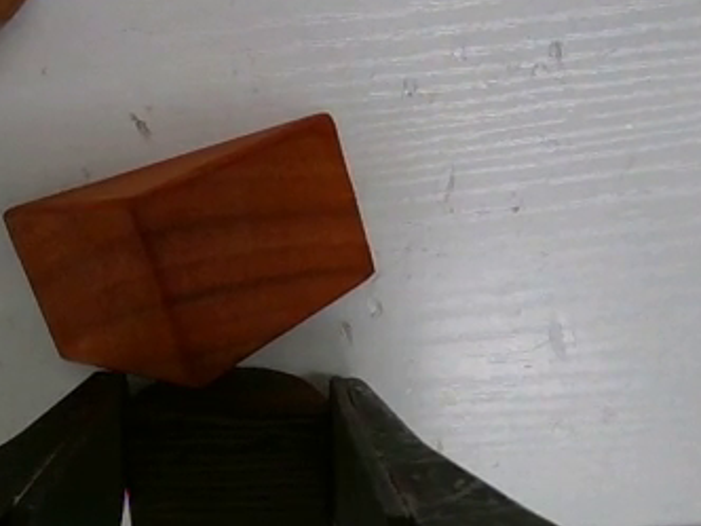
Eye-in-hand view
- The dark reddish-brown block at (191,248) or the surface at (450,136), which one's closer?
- the dark reddish-brown block at (191,248)
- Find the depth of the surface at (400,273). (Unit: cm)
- 14.5 cm
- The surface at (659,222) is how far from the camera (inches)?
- 5.7 in
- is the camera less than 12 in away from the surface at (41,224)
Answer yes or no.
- yes
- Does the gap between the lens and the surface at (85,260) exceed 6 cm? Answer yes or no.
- yes
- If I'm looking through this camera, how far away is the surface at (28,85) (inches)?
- 5.2 in
